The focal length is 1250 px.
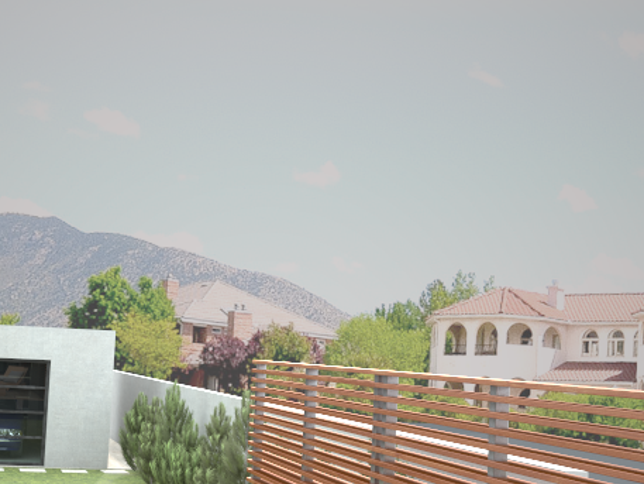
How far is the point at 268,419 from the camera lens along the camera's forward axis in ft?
36.8

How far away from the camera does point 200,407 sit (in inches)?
843

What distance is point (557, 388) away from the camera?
19.6ft

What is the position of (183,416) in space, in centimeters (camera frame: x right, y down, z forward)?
(-236, 299, 2118)

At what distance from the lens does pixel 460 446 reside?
10709mm

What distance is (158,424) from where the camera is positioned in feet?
68.6

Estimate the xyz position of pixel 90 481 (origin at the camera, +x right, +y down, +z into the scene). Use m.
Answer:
(-4.20, 4.35, 22.43)

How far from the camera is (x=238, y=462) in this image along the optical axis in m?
15.5

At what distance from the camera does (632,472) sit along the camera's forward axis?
536 centimetres

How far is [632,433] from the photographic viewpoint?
5.30 metres

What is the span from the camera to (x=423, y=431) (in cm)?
758
